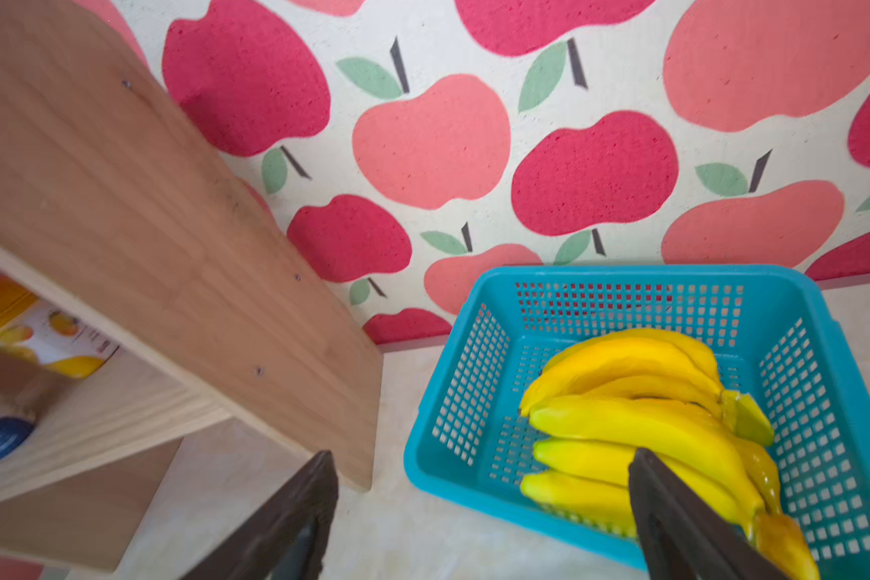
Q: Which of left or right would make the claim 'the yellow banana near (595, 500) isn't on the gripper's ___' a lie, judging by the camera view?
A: right
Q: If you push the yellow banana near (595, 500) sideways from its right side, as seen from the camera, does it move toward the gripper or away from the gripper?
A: toward the gripper
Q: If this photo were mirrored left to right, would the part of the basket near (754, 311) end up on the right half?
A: no
